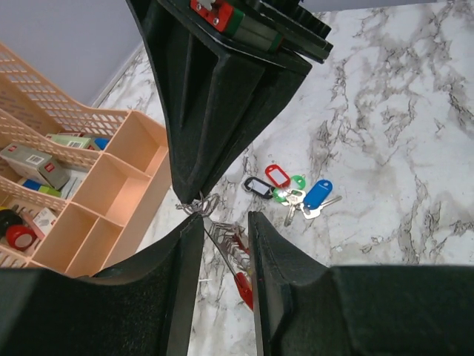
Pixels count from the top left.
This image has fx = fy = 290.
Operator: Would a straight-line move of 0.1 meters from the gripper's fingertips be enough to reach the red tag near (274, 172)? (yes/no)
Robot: No
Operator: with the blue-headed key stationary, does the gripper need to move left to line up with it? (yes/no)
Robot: No
